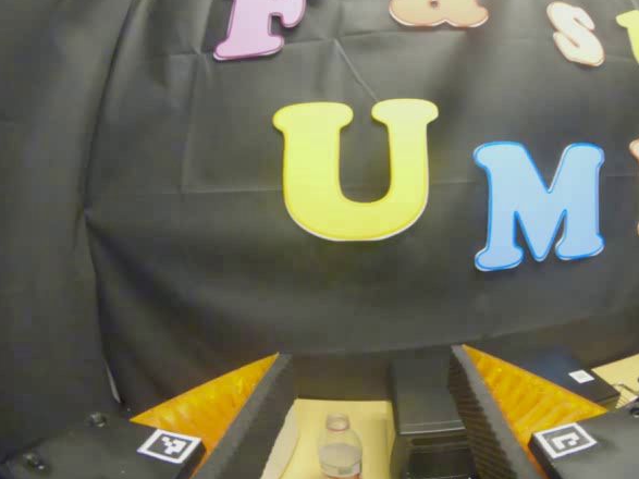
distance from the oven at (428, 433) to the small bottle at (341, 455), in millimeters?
124 millimeters
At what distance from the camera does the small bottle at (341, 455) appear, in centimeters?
40.1 centimeters
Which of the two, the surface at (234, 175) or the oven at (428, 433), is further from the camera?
The surface at (234, 175)
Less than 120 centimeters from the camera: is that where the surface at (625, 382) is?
Yes
